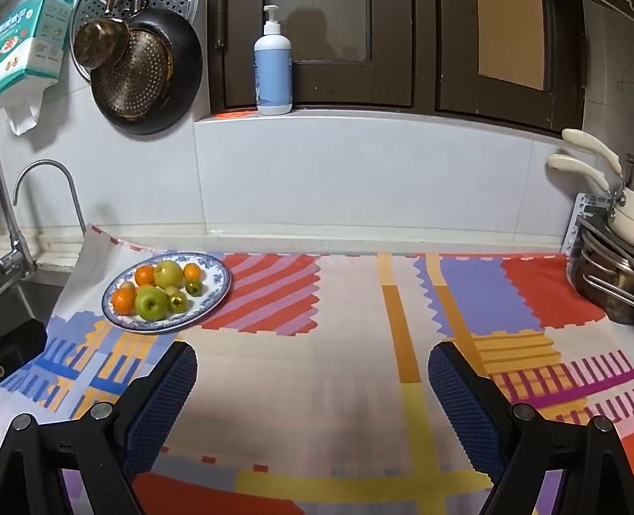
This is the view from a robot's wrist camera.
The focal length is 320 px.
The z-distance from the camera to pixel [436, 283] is 0.497 m.
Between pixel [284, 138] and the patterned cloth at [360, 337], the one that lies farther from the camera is pixel [284, 138].
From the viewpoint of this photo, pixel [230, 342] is 0.386 m away.
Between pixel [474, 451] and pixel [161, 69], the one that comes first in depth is pixel [474, 451].
